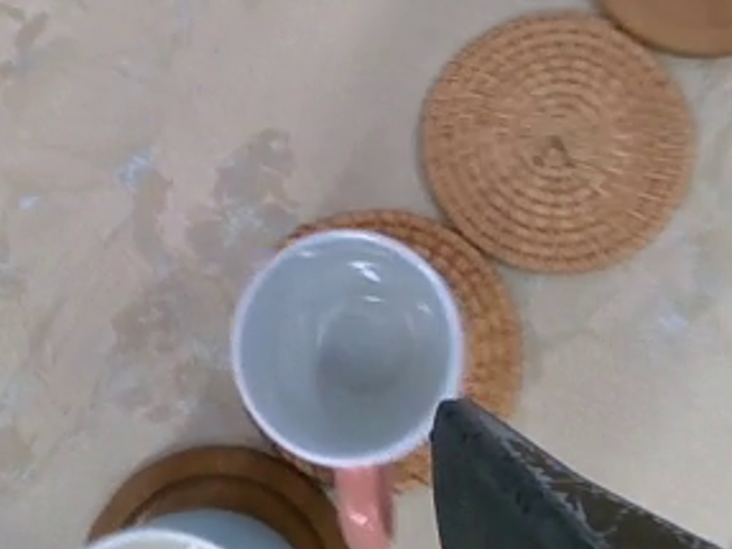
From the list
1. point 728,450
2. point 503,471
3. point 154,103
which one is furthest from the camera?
point 154,103

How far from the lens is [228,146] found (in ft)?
1.306

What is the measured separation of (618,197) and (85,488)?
0.771 feet

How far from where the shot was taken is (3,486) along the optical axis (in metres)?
0.392

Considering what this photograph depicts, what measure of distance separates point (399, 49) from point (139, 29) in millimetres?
109

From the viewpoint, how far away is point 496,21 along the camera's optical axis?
394mm

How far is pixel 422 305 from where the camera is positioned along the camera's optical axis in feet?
1.010

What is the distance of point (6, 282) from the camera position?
1.312 ft

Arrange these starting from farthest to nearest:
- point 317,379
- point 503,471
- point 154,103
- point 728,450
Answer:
1. point 154,103
2. point 728,450
3. point 317,379
4. point 503,471

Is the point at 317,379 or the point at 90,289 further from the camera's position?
the point at 90,289

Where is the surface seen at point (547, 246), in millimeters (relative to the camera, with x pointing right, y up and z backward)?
(67, 11, -381)

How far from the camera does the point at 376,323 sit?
350mm

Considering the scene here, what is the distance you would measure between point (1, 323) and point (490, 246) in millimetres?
201

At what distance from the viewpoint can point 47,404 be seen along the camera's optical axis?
0.394 meters

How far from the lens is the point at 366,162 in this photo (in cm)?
39.3

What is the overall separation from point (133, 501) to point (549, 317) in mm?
173

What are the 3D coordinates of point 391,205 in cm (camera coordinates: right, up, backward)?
(0.9, 2.7, -39.0)

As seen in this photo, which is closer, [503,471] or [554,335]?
[503,471]

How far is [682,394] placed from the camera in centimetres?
37.6

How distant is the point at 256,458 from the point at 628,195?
0.557ft

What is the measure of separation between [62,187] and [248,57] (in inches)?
3.71

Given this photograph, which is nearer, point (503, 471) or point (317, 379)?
point (503, 471)

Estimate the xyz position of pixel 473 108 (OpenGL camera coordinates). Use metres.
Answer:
(0.040, 0.064, -0.386)
